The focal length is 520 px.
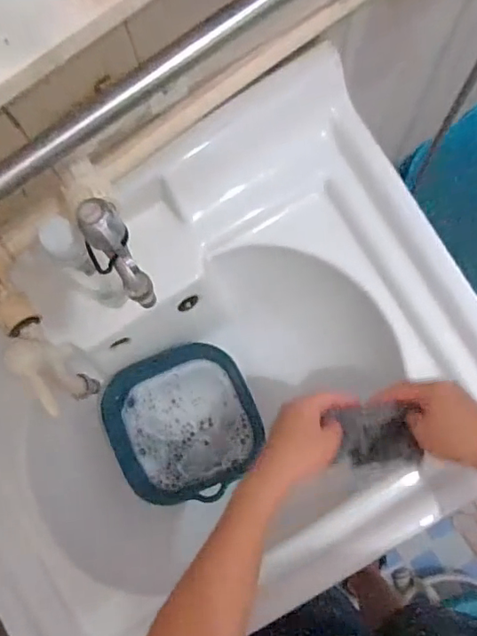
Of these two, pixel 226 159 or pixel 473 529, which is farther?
pixel 473 529

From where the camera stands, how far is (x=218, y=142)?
601 millimetres

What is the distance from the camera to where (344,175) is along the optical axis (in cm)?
59.5

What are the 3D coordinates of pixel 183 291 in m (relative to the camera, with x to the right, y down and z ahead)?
(-0.066, -0.019, 0.614)

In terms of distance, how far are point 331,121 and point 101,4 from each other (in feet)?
1.17

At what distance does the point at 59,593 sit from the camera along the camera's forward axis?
1.686ft

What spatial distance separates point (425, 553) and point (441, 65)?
103.4cm

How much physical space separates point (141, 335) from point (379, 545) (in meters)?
0.35

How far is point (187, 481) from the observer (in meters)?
0.64

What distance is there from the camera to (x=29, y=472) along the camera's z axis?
564mm

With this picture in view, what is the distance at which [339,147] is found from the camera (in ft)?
1.94

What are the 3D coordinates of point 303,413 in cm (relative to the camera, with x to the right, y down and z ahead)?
(5.8, 9.4, 46.6)

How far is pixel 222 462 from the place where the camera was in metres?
0.64

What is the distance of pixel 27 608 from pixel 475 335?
555mm

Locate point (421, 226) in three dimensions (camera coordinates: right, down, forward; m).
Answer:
(0.186, -0.082, 0.569)

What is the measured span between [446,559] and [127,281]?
118.9cm

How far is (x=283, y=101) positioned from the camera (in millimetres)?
594

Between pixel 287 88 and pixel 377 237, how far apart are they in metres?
0.18

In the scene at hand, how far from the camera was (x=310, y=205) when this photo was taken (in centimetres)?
60.9

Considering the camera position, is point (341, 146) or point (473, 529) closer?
point (341, 146)
